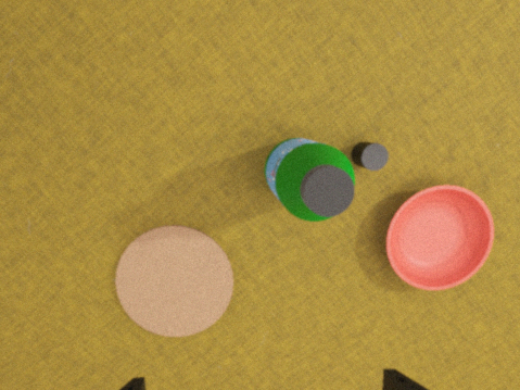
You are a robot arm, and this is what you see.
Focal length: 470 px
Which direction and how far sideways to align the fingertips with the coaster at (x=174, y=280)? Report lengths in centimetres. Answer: left by 5.8 cm
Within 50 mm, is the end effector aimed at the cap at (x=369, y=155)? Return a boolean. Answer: false
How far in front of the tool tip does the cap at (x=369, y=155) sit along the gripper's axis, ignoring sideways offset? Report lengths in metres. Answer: 0.231 m
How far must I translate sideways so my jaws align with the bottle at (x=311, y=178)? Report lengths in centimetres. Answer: right by 3.7 cm
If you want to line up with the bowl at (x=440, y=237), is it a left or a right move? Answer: right
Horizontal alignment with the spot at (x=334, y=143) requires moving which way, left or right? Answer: right
